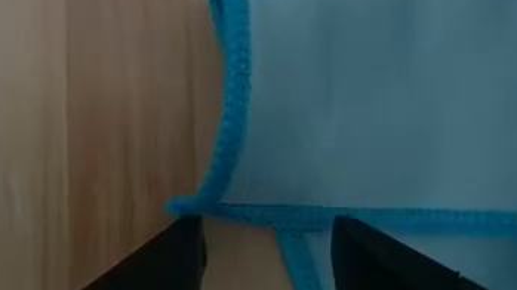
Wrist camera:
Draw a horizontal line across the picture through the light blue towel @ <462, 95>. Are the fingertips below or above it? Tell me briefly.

The fingertips appear below the light blue towel @ <462, 95> in the picture.

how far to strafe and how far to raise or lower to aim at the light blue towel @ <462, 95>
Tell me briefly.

The move is 0.049 meters right and 0.029 meters up.

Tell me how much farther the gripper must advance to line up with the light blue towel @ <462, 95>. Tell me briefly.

The light blue towel @ <462, 95>: 0.024 meters.

